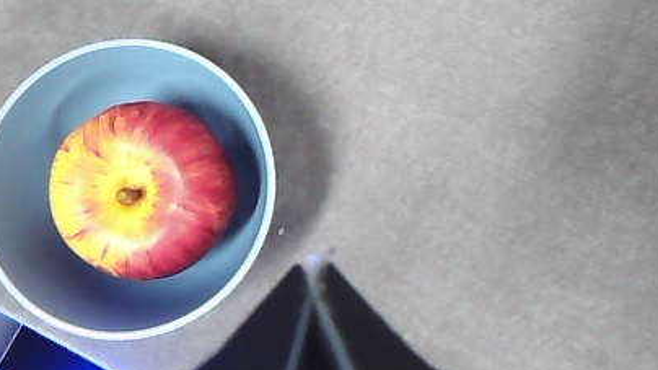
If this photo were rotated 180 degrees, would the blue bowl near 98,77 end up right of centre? Yes.
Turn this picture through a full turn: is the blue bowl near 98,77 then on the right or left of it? Left.
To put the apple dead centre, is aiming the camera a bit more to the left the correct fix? Yes.
